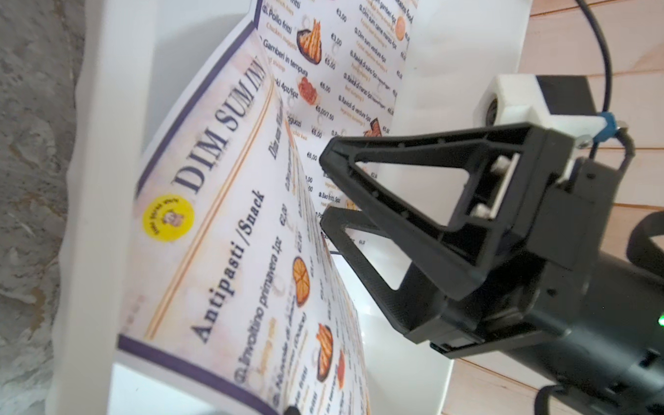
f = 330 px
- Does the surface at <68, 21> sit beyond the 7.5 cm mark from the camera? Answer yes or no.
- yes
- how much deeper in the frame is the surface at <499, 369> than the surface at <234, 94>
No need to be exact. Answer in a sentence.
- It's 30 cm farther away.
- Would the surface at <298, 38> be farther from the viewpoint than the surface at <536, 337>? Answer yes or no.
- yes
